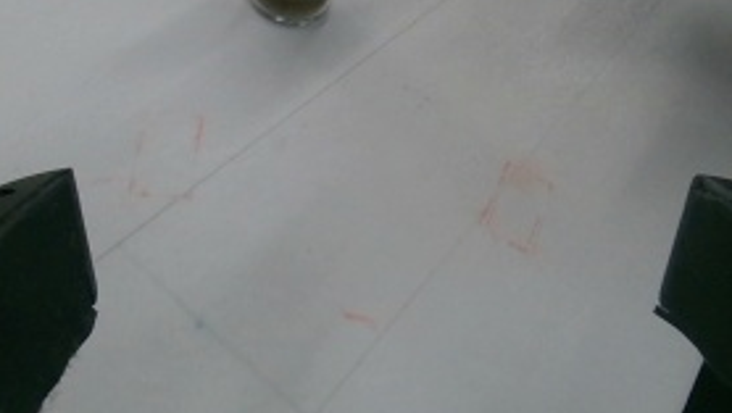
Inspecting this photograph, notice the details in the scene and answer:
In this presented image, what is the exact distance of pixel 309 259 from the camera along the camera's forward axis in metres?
0.216

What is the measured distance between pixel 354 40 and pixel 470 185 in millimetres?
97

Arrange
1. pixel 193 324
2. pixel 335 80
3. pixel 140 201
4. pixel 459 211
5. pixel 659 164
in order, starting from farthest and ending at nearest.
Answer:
pixel 659 164 > pixel 335 80 > pixel 459 211 > pixel 140 201 > pixel 193 324

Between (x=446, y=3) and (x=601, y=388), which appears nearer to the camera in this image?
(x=601, y=388)

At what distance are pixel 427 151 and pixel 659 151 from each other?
0.436 feet

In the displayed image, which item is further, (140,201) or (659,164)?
(659,164)

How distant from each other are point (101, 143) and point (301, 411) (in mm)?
129

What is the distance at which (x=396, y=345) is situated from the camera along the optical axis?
205 mm

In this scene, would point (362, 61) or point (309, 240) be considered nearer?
point (309, 240)

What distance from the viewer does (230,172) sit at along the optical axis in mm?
229

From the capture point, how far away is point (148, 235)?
20.4 cm

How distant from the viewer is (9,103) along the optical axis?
0.220 metres

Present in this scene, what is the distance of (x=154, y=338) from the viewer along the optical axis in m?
0.184

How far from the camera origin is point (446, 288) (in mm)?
224

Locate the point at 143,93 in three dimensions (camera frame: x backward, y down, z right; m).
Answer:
(-0.240, -0.047, -0.094)

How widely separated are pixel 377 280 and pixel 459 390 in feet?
0.165

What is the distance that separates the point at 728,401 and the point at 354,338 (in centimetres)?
15.5

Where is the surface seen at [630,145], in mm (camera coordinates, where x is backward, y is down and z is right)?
(-302, -31, 136)

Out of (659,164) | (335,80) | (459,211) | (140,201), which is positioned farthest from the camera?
(659,164)

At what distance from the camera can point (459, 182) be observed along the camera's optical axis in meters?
0.257

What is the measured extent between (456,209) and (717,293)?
0.169 m

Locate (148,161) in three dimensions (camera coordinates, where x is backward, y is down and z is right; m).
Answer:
(-0.222, -0.017, -0.085)

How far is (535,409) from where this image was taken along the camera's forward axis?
20.5 centimetres
